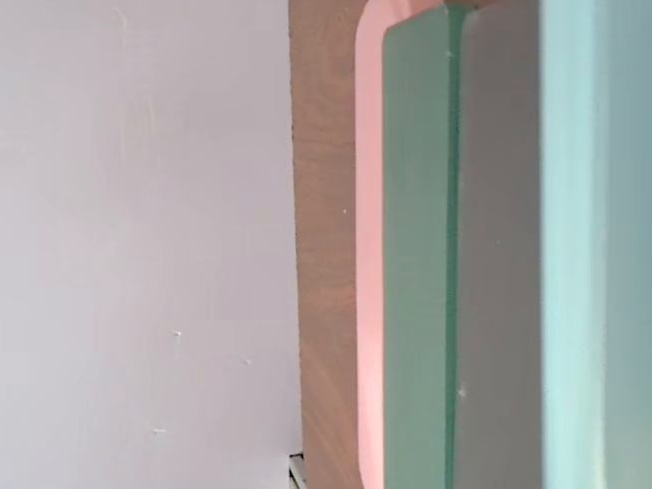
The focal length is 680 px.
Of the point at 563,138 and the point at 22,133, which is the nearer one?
the point at 563,138

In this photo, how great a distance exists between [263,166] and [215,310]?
12.9cm

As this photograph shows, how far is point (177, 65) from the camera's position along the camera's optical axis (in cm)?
66.9

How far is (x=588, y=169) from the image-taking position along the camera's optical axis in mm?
49

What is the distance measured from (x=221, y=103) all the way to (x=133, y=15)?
8.4 cm

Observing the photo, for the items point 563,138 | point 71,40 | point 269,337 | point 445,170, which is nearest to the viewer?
point 563,138

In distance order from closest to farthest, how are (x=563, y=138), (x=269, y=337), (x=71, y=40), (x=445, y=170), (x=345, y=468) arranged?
(x=563, y=138) < (x=445, y=170) < (x=345, y=468) < (x=71, y=40) < (x=269, y=337)

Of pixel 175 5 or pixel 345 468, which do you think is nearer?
pixel 345 468

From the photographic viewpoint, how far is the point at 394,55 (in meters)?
0.250

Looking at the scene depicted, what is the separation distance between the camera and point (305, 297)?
617mm

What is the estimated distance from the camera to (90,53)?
659mm

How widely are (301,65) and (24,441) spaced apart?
0.369 meters

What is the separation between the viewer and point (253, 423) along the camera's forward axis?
2.362 feet

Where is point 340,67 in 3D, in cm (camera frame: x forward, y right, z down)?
(46.1, 1.4, -10.3)

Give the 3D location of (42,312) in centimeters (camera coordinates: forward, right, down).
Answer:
(67.9, -20.7, 5.4)

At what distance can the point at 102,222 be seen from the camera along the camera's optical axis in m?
0.677

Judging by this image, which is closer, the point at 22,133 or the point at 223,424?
the point at 22,133

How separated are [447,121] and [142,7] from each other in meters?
0.511

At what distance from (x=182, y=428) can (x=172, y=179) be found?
21.0 cm

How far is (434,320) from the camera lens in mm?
217

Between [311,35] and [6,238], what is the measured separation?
28.9cm

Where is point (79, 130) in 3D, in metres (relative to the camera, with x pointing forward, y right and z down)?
(0.666, -0.175, -0.083)

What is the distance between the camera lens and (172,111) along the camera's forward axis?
67.3 centimetres
